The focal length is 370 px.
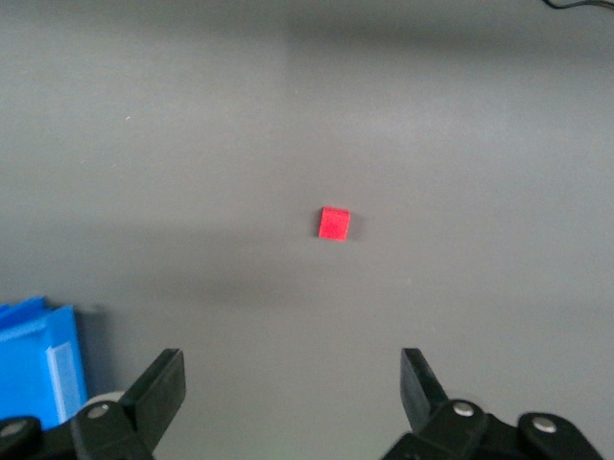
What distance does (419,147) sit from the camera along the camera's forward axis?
50.3 cm

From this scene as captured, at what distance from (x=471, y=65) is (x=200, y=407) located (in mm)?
657

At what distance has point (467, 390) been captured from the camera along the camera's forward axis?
0.589 meters

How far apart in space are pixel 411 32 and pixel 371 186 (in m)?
0.202

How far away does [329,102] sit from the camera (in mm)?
493

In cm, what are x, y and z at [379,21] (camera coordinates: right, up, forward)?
(8.9, 26.7, 46.8)

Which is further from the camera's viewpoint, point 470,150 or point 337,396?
point 337,396

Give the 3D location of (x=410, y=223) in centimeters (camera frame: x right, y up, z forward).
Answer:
(14.3, 1.1, 52.8)

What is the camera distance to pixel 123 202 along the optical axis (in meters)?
0.535

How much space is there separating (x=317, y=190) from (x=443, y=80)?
0.220 meters

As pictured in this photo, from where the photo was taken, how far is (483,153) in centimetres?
50.1

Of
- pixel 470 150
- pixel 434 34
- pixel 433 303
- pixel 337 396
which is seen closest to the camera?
pixel 434 34

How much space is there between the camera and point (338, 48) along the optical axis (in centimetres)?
47.7

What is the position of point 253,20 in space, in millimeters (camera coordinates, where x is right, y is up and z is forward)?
(-72, 271, 473)

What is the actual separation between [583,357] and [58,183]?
2.728 feet

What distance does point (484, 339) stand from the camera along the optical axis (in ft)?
1.859

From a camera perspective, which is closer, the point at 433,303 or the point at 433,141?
the point at 433,141

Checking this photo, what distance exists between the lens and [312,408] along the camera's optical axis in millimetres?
608

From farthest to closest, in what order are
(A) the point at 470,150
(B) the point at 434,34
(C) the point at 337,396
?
1. (C) the point at 337,396
2. (A) the point at 470,150
3. (B) the point at 434,34

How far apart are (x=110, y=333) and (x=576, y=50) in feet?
2.537

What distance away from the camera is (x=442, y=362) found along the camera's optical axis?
0.579 metres

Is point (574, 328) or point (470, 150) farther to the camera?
point (574, 328)

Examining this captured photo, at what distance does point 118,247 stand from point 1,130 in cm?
22.4
